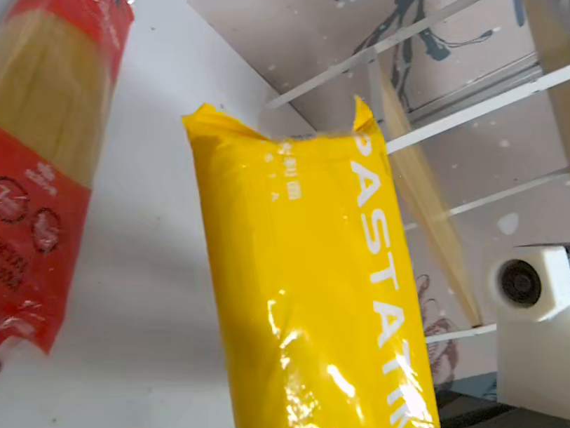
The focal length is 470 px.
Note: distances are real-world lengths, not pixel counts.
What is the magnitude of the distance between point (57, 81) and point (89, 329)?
13.8cm

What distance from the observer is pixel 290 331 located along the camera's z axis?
139 millimetres

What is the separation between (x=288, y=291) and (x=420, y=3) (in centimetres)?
65.7

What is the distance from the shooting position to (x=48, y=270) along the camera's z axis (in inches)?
8.93

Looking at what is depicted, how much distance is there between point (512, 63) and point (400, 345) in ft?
2.609

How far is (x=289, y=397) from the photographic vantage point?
0.137 metres

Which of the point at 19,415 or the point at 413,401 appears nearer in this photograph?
the point at 413,401

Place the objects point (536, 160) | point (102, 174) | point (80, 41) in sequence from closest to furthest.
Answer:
point (80, 41) → point (102, 174) → point (536, 160)

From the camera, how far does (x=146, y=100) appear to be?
1.333 feet

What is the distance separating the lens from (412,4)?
691 millimetres

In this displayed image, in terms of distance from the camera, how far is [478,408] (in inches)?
8.49

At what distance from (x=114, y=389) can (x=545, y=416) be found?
22.3 cm

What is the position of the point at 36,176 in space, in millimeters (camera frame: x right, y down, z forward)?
(-125, -18, 229)

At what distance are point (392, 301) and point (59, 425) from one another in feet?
0.607

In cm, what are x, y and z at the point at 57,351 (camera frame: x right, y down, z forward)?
(-12.5, 7.0, 25.2)

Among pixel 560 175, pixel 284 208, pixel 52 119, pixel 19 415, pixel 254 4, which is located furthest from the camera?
pixel 560 175

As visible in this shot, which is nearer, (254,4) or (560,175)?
(254,4)

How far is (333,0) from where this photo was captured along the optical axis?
2.147 feet

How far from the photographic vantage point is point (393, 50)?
765 millimetres

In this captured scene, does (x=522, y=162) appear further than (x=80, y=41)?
Yes

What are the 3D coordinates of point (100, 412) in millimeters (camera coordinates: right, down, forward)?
(-105, 105, 264)

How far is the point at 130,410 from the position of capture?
283 mm

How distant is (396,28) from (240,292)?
678 mm
